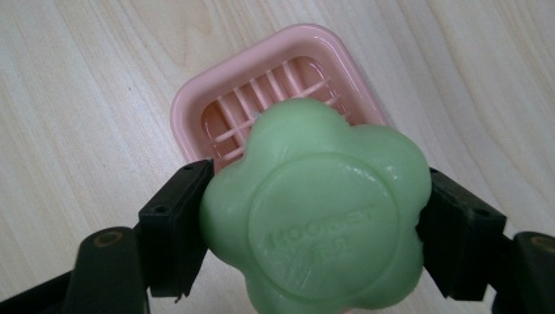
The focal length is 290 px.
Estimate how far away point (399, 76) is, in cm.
15.2
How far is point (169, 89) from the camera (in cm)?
15.7
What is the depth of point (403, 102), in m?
0.15
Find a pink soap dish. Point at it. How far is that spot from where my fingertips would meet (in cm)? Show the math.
Where the fingertips would meet: pixel (299, 173), depth ~ 11.2 cm
Pink soap dish: pixel (297, 64), depth ~ 13.6 cm
Forward = object depth - fingertip depth = 13.6 - 11.2 = 2.4 cm
Right of the fingertips ~ 0.1 cm
Down from the fingertips ~ -5.0 cm
Total distance = sqrt(forward**2 + right**2 + down**2) = sqrt(2.4**2 + 0.1**2 + (-5.0)**2) = 5.5 cm
